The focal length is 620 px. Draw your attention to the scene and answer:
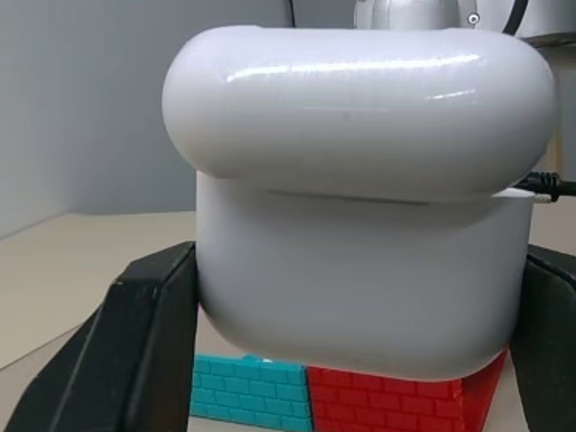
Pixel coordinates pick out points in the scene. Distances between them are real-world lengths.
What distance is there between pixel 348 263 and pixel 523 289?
0.087 ft

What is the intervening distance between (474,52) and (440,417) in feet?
0.654

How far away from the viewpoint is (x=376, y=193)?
0.253 ft

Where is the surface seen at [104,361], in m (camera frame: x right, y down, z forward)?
(-0.020, 0.016, 0.066)

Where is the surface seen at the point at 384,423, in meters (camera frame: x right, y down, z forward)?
(0.040, 0.087, 0.252)

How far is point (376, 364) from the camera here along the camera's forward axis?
89 millimetres

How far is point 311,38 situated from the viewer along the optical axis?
78mm

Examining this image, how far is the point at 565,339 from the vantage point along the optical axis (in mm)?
75

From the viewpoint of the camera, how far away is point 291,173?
7.8 centimetres

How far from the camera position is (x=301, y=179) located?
7.8 centimetres

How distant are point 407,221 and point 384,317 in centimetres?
1.4

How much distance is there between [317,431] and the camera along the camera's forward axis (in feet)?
0.878

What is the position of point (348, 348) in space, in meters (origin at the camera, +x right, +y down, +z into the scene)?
(0.009, 0.020, 0.089)

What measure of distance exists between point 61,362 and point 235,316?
0.031 metres

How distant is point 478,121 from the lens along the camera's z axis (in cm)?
6.9

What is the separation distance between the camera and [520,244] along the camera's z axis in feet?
0.274

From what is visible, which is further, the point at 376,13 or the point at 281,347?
the point at 376,13

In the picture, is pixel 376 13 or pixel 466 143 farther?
pixel 376 13

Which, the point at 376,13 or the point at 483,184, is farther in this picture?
the point at 376,13

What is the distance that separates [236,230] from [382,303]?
0.023 meters

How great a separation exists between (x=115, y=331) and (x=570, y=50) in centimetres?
28.7
